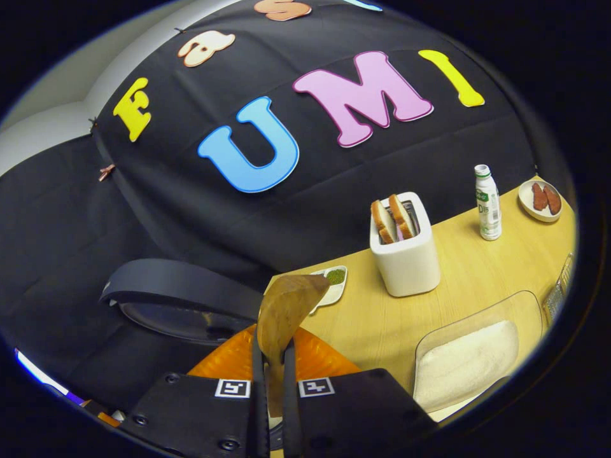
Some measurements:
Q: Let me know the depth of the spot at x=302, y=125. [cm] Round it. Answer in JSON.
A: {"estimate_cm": 57}
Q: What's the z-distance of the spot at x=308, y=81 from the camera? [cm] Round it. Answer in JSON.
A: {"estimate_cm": 49}
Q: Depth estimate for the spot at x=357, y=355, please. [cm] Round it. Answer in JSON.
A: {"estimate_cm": 33}
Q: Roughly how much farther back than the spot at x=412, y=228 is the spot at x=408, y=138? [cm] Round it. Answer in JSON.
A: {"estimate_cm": 14}
